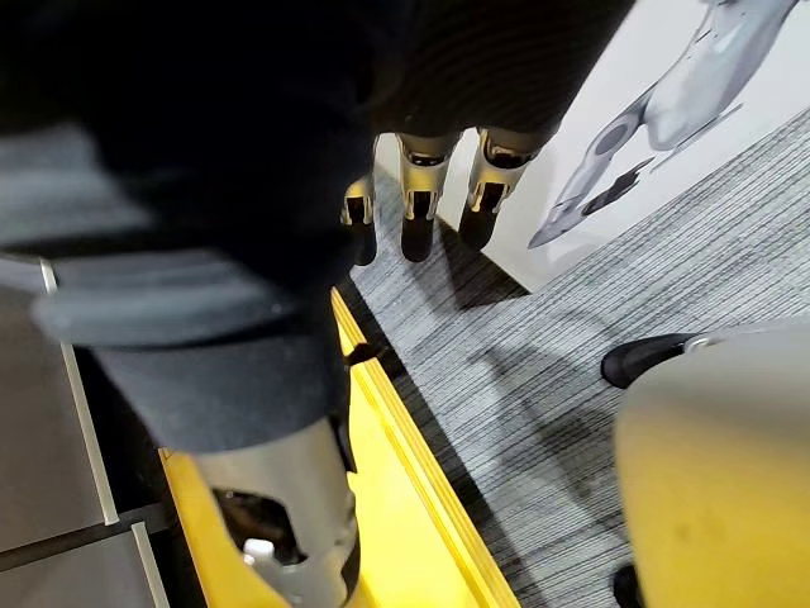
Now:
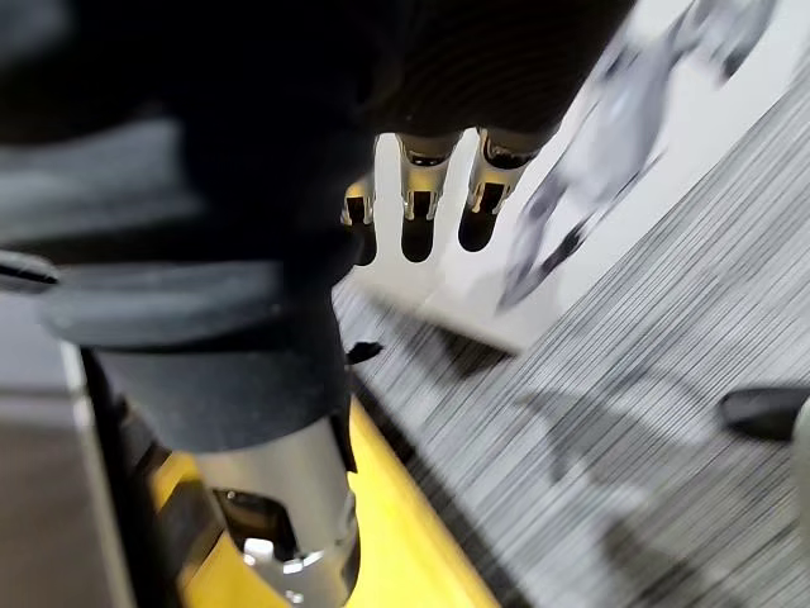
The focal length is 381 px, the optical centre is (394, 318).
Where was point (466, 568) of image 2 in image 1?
[441, 481]
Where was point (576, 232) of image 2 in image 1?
[630, 178]
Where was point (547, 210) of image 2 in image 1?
[615, 148]
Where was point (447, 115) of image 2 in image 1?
on the gripper
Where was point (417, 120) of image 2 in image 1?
on the gripper
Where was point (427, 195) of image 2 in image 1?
on the gripper
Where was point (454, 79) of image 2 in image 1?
on the gripper
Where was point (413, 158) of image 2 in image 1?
on the gripper
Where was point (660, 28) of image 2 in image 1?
out of view
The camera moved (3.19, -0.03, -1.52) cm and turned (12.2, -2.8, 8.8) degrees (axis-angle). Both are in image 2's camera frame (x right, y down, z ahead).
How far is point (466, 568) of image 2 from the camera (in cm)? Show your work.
Same point in image 1: (441, 481)
Lens distortion: small
Without the rotation = (441, 481) rotated by (-12.2, 2.8, -8.8) degrees = (502, 578)
Shift in x = 502 - 466 = 36 px
Pixels from centre = 502 - 394 = 108 px
Depth = (focal length * move right - pixels from centre * move ahead) / shift = (381 * 3.19 - 108 * (-1.52)) / 36 = (1215.39 - (-164.16)) / 36 = 1379.55 / 36 = 38.3 cm
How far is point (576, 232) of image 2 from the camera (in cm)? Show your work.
Same point in image 1: (630, 178)
Lens distortion: small
Without the rotation = (630, 178) rotated by (-12.2, 2.8, -8.8) degrees = (623, 228)
Shift in x = 623 - 576 = 47 px
Pixels from centre = 623 - 394 = 229 px
Depth = (focal length * move right - pixels from centre * move ahead) / shift = (381 * 3.19 - 229 * (-1.52)) / 47 = (1215.39 - (-348.08)) / 47 = 1563.47 / 47 = 33.3 cm
